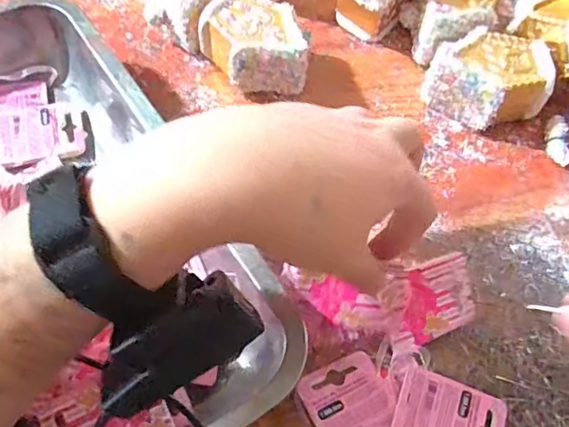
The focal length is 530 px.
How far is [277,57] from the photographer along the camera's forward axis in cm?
39.2

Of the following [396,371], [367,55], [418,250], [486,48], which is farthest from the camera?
[367,55]

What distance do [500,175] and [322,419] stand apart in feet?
0.736

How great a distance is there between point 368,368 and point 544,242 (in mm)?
158

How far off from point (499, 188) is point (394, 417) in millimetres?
190

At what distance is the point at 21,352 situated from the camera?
7.90 inches

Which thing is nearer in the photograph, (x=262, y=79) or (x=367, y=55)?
(x=262, y=79)

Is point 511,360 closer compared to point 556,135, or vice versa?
point 511,360

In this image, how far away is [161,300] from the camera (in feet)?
0.695

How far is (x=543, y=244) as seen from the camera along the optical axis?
363 mm

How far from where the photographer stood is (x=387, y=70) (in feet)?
1.471

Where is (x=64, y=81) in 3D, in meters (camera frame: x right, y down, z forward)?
(-0.169, -0.101, 0.412)

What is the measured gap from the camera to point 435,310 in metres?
0.314

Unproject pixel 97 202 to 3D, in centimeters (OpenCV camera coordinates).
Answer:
(-6.5, -0.4, 18.4)

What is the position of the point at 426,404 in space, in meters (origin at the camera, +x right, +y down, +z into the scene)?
(0.079, 0.107, 0.293)

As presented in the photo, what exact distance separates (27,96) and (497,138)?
1.164 ft

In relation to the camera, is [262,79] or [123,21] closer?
[262,79]

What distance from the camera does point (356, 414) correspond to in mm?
290

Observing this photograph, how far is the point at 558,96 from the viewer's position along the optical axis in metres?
0.434

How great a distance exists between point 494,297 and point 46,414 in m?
0.270

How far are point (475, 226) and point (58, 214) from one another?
281 mm

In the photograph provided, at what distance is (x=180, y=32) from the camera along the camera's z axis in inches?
16.82

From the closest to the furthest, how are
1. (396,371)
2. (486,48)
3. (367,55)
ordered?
1. (396,371)
2. (486,48)
3. (367,55)
